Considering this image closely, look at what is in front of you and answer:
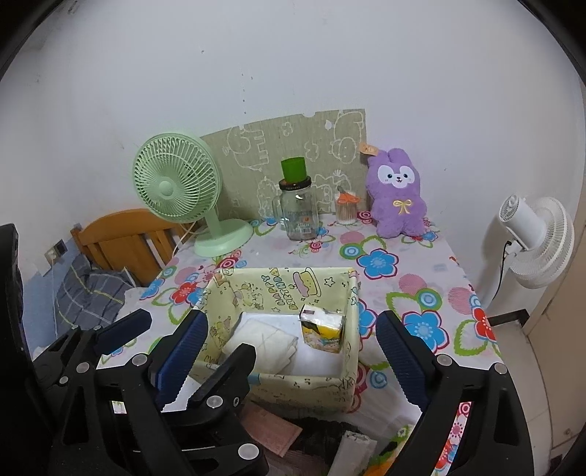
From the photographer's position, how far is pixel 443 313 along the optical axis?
28.8 cm

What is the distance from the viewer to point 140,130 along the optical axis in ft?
1.789

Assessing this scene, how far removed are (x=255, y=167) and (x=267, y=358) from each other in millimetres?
504

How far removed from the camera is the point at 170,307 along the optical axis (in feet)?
1.361

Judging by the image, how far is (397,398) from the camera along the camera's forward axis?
208 mm

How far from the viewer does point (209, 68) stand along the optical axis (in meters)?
0.430

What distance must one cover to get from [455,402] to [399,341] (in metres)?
0.041

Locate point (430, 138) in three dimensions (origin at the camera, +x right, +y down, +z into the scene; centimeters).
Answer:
(36.7, -29.8, 45.8)

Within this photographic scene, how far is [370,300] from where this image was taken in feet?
1.141

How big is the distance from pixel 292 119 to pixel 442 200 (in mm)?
483

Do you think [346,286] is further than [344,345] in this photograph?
Yes

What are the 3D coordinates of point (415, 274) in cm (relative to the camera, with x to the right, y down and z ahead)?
(23.1, 4.4, 37.2)

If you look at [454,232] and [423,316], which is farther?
[454,232]

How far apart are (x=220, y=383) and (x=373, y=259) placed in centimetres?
40.2

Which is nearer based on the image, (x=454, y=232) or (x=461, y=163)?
(x=461, y=163)

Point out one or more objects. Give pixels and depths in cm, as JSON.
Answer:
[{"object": "yellow cartoon-print fabric basket", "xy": [352, 329], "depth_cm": 20.3}, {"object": "purple plush bunny", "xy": [398, 194], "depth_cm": 44.8}, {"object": "folded cream cloth", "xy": [261, 338], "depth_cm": 28.6}, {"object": "small yellow tissue pack", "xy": [322, 325], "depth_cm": 23.5}]

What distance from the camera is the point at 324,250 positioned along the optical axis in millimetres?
485

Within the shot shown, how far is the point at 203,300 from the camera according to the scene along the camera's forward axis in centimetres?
27.8
